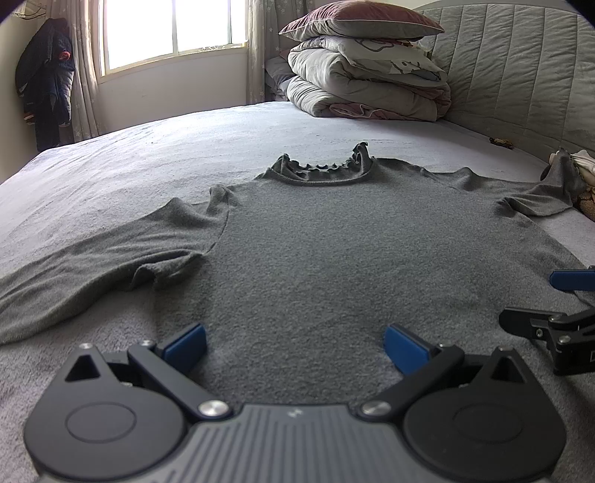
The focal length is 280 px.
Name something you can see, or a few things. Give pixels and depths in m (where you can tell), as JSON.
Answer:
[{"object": "padded headboard", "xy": [521, 74]}, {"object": "pillow", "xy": [364, 62], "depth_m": 0.663}, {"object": "grey sheet", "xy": [130, 148], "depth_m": 0.646}]

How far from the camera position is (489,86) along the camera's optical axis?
65.1cm

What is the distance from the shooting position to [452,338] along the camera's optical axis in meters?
0.13

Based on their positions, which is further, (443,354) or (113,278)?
(113,278)

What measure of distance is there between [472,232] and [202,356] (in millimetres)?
248

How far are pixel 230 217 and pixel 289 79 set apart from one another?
2.03 metres

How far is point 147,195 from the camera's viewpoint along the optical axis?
0.32 meters

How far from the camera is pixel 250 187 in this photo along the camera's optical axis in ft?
1.02

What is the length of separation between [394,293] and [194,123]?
98.7 cm

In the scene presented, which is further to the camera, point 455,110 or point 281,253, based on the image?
point 455,110

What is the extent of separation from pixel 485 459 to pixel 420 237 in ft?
0.68

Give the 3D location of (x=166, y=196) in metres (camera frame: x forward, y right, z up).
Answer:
(0.316, -0.161, 0.082)

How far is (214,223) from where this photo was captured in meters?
0.24

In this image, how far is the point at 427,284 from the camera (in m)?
0.17

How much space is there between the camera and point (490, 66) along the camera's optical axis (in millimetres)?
619

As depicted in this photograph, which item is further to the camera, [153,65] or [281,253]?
[153,65]

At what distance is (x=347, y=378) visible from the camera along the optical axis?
12.1 cm

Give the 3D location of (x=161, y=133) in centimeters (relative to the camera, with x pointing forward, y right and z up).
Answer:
(80.5, -46.1, 44.2)
